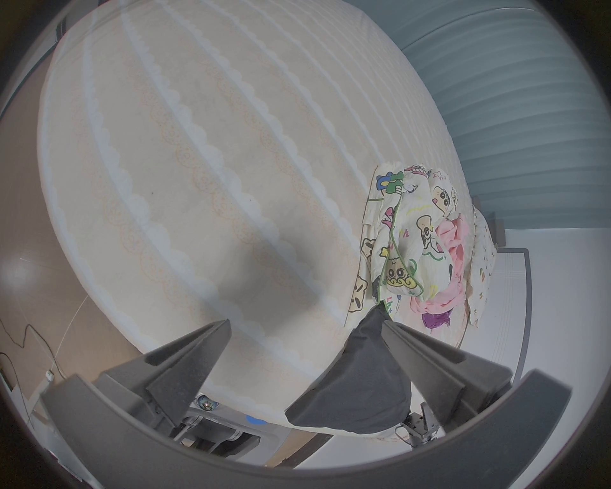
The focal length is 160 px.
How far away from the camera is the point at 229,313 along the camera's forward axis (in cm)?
13.2

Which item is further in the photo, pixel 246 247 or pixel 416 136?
pixel 416 136

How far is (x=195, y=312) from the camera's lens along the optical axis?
0.118 m

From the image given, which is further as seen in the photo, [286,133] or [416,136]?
[416,136]

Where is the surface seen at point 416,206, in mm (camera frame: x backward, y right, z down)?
(-194, 151, -51)

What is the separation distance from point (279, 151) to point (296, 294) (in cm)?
15.0

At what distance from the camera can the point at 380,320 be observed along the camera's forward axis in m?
0.213

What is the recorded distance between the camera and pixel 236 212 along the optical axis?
13.7 centimetres

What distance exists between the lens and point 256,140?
5.71 inches

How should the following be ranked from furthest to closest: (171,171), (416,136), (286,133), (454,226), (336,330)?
(416,136) > (454,226) > (336,330) > (286,133) > (171,171)

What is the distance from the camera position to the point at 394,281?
0.596 ft

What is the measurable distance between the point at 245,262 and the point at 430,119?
82.8 centimetres

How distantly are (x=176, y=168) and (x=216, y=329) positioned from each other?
0.426 ft

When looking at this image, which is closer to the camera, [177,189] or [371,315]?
[177,189]

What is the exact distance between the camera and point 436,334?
40.8 centimetres

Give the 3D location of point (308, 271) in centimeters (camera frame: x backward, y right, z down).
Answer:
(-17.4, 0.5, 2.8)

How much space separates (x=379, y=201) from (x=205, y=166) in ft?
0.668

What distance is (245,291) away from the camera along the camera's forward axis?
14.0 cm

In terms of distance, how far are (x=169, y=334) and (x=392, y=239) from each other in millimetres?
252

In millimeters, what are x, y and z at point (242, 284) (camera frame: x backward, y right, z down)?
(-139, -54, 35)

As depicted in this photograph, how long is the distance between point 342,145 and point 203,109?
0.171m

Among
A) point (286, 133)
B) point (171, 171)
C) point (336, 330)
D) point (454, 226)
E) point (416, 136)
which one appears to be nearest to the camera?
point (171, 171)

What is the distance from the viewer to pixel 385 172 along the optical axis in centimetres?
22.3
